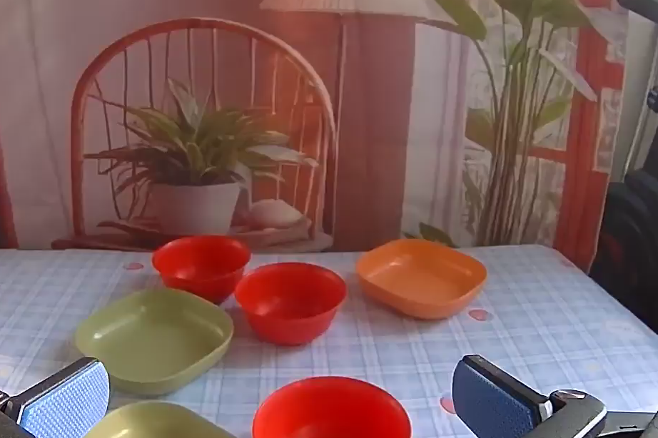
For a two-finger grasp, how wide is the bowl at (290, 302)?
Roughly 0.112 meters.
The orange plate at (421, 279) from the green plate at (163, 337), distance?
Roughly 0.330 meters.
